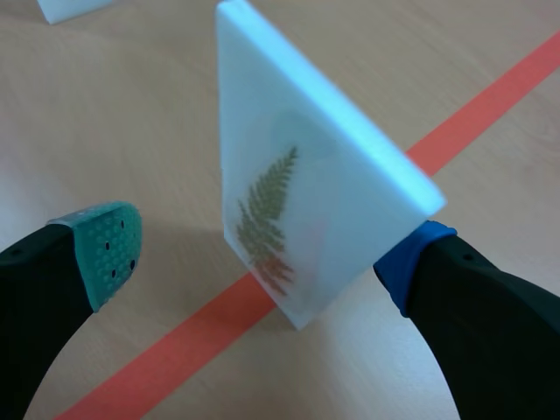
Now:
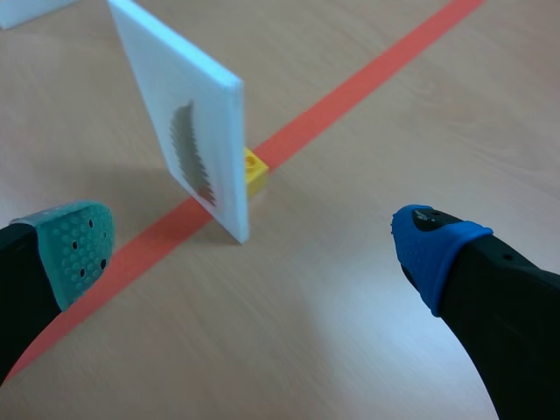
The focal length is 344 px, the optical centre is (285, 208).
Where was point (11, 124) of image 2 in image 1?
[50, 143]
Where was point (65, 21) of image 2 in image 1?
[118, 18]
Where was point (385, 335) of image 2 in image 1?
out of view
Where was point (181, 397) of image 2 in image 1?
out of view
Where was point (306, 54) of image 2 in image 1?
[403, 80]
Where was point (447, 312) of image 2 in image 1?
on the gripper
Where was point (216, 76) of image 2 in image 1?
moved
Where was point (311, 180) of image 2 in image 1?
hidden
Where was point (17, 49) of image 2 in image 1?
[61, 48]
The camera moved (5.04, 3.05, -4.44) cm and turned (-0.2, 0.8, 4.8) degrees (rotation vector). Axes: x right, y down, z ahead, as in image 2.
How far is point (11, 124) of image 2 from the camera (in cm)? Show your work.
Same point in image 1: (50, 143)
Lens distortion: small
Without the rotation = (50, 143) rotated by (0.2, -0.8, -4.8) degrees = (38, 161)
Disparity in y = 161 - 124 = 37 px
Pixels from centre = 161 - 208 = -47 px
Depth = (focal length * move down - pixels from centre * move ahead) / disparity = (344 * 3.05 - (-47) * (-4.44)) / 37 = (1049.2 - 208.68) / 37 = 840.52 / 37 = 22.7 cm
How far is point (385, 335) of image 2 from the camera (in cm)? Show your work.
Same point in image 1: out of view, so can't triangulate
Depth ~ 18.0 cm
